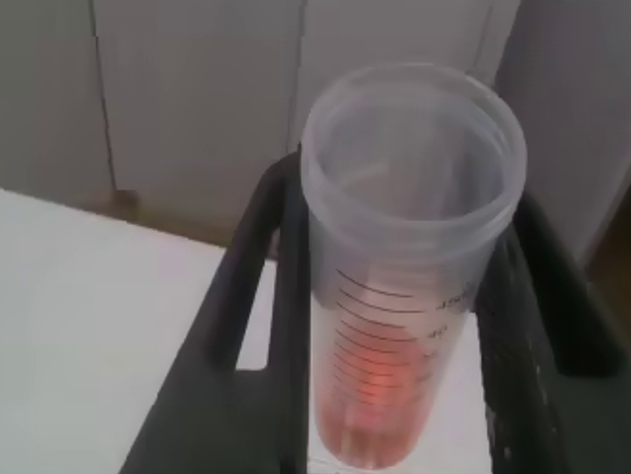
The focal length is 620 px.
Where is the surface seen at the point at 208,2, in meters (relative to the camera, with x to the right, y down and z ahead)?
(-0.186, -0.409, 1.071)

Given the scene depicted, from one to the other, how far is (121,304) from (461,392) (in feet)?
0.653

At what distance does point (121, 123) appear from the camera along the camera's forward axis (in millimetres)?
1298

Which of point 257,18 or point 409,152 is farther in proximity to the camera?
point 257,18

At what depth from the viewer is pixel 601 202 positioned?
0.956 metres

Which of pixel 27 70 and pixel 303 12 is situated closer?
pixel 303 12

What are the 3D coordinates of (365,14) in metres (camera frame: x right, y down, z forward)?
(0.075, -0.330, 0.904)

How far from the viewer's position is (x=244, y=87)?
3.850 feet

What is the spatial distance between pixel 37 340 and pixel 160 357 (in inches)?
2.62

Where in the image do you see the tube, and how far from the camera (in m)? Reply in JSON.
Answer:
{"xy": [390, 313], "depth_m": 0.107}

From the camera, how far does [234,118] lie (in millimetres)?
1228

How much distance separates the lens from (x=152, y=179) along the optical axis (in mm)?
1391

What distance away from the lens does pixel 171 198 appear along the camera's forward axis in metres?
1.421

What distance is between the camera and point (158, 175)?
138.2cm

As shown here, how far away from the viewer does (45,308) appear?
0.358m

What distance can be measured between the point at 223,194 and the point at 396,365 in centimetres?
128.2

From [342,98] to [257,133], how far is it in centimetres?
115.5

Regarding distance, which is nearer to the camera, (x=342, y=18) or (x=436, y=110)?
(x=436, y=110)
